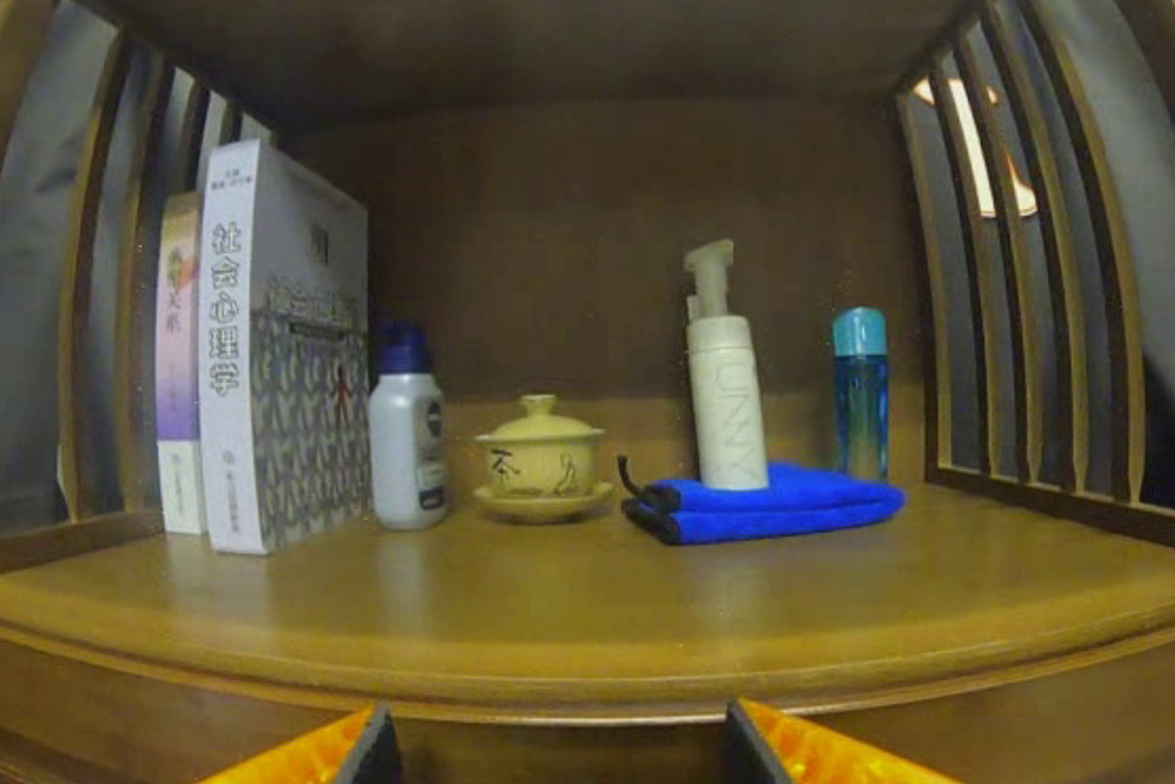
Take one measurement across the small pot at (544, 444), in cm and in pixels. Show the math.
Actual size ≈ 6.7 cm
Edges: (483, 449), (597, 443)
Size in pixels = sqrt((597 - 483)^2 + (449 - 443)^2) = 114 px
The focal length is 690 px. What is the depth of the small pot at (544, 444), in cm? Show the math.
Distance = focal length * actual size / size in pixels = 690 * 6.7 / 114 = 40.6 cm
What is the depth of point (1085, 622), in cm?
15.6
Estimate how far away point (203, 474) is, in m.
0.330
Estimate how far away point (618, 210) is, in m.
0.508
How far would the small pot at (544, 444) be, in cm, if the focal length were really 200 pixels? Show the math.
Distance = focal length * actual size / size in pixels = 200 * 6.7 / 114 = 11.8 cm
